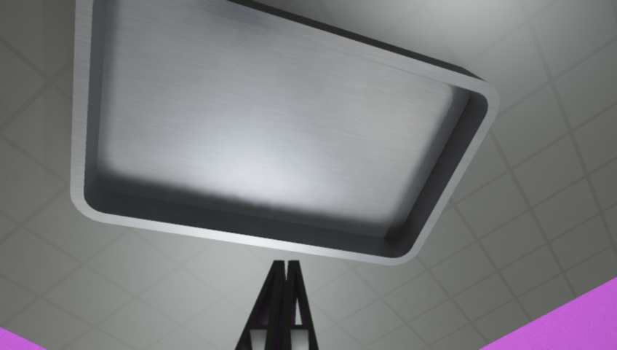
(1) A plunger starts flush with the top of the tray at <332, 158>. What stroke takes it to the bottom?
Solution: 0.026 metres
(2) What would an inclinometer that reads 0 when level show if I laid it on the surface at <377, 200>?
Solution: 0 degrees
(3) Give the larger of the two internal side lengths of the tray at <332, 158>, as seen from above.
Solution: 0.249 metres
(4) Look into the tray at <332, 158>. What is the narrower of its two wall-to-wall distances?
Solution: 0.148 metres
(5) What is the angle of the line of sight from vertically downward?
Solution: 32 degrees
